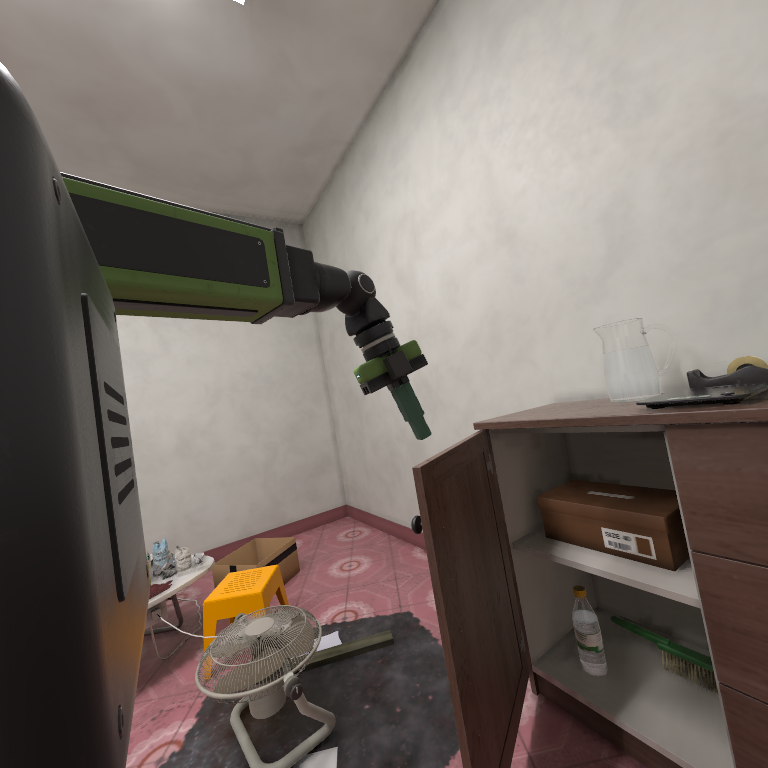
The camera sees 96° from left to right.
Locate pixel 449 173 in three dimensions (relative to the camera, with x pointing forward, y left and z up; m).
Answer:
(1.577, -0.299, 0.961)

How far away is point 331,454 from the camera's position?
295.4 centimetres

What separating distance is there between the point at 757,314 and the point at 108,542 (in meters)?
1.22

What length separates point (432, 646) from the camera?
126.0 cm

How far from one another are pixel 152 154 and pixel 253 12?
1066 mm

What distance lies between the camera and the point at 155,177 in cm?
225.8

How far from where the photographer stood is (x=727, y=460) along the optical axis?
1.906ft

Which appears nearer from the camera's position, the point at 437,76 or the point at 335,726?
the point at 335,726

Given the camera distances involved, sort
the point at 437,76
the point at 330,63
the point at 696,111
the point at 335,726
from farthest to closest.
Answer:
1. the point at 330,63
2. the point at 437,76
3. the point at 335,726
4. the point at 696,111

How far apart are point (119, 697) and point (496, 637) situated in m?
0.98

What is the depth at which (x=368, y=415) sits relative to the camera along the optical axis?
8.102 feet

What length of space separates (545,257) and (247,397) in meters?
2.23

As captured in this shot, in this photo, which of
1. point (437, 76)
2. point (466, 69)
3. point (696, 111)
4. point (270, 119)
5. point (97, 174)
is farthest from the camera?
point (97, 174)

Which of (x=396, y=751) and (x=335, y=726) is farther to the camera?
(x=335, y=726)

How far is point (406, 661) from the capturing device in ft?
3.96

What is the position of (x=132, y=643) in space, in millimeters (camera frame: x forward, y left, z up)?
(97, 71, -73)

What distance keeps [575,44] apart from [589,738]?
1958mm

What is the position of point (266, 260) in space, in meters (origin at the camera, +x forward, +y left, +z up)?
(0.412, 0.140, 0.147)

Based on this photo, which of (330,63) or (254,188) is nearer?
(330,63)

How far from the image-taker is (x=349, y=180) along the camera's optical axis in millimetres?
2326

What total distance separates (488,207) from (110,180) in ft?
7.87

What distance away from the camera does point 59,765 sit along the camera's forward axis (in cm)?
5.4

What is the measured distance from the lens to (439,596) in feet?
2.06
